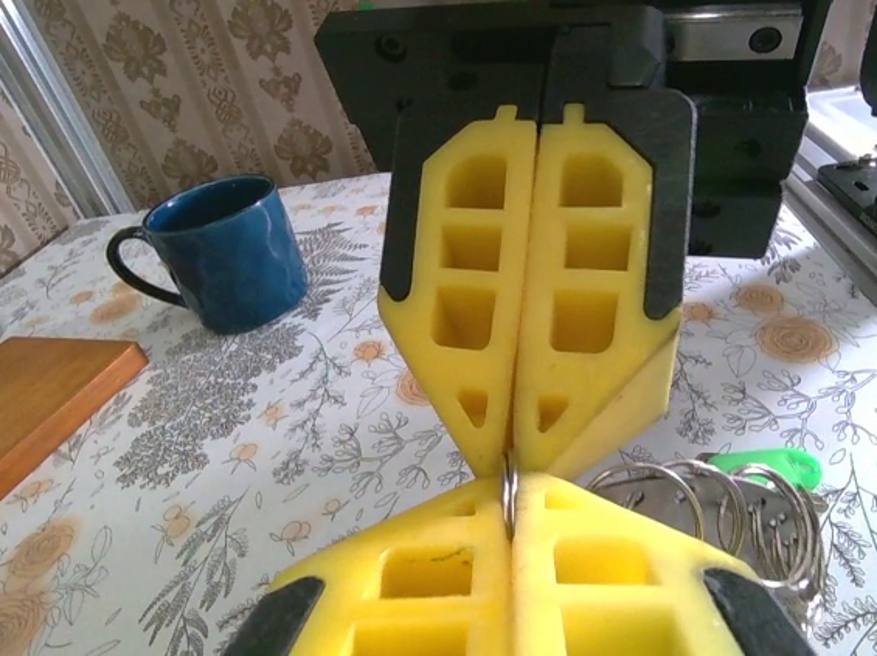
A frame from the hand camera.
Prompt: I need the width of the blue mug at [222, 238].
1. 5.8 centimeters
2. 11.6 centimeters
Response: 2

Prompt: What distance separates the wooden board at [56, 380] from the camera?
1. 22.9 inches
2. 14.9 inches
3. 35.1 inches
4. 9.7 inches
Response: 2

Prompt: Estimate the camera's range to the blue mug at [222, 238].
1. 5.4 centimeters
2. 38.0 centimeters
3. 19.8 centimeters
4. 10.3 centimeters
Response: 2

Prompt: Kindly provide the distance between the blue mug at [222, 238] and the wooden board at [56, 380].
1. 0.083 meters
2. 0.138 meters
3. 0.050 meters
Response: 2

